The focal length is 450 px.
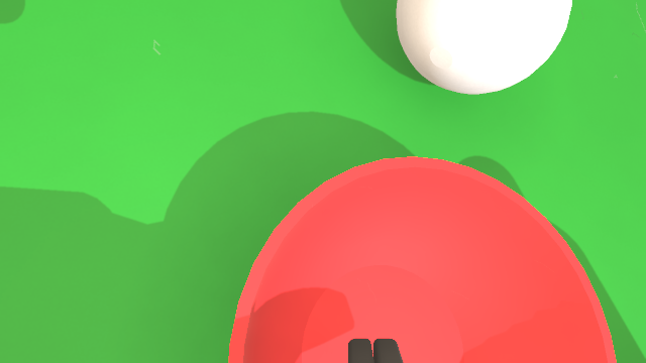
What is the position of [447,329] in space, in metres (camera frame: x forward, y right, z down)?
(0.146, 0.040, 0.048)

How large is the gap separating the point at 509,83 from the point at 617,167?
3.28 inches

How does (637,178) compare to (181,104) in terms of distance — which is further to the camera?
(637,178)

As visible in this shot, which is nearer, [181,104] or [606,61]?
[181,104]

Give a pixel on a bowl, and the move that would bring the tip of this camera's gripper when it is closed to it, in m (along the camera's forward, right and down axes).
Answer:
(418, 274), offset (0.024, 0.018, -0.015)

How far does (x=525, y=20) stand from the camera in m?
0.134

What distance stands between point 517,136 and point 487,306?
0.250ft

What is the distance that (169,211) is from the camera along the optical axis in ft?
0.444

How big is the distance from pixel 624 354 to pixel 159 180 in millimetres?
176

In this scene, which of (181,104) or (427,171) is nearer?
(427,171)

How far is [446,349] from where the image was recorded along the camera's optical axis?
144 mm

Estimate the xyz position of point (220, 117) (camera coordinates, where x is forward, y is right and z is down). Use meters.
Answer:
(0.150, -0.034, -0.021)

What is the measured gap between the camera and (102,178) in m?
0.133

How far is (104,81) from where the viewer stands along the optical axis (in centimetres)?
14.2

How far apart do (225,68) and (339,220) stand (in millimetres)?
68

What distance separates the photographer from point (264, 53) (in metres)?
0.162

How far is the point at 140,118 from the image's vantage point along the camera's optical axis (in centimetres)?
14.1

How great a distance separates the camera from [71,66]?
140 millimetres
